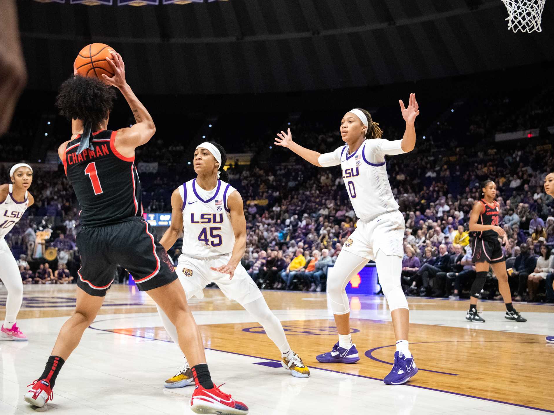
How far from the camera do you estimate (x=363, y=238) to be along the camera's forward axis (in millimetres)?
5021

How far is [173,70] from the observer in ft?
87.2

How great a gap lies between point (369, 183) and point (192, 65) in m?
22.7

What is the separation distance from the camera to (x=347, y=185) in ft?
17.1

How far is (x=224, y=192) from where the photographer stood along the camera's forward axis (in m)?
4.84

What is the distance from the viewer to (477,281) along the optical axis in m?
8.97

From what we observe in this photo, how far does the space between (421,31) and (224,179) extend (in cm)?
1975

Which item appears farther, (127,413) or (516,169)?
(516,169)

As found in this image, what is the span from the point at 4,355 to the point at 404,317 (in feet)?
12.1

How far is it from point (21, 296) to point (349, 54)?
801 inches

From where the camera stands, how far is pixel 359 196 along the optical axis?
508 cm

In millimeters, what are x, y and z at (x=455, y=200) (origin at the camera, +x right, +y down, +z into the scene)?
(6245, -255, 20298)

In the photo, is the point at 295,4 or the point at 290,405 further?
the point at 295,4

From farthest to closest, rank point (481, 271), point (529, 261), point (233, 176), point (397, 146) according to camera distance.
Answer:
point (233, 176) → point (529, 261) → point (481, 271) → point (397, 146)

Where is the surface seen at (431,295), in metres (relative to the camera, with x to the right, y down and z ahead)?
(3.89, 2.21, 14.60)

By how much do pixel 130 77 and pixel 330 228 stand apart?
43.1 ft

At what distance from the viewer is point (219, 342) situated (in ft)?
21.2

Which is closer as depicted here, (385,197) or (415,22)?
(385,197)

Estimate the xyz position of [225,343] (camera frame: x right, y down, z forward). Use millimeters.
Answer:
(-564, 1503, 6347)

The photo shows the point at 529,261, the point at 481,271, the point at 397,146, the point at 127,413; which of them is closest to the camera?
the point at 127,413

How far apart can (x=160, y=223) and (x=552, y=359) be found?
22.4m

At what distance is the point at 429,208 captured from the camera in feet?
65.2

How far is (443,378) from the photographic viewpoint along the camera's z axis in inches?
178
